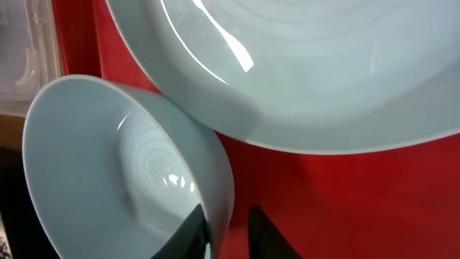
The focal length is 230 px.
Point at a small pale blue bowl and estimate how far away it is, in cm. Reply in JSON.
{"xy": [123, 165], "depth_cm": 15.2}
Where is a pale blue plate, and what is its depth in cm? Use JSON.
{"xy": [323, 65], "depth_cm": 9.5}
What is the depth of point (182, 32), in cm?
11.8
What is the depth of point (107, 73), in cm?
15.0
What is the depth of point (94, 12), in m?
0.143
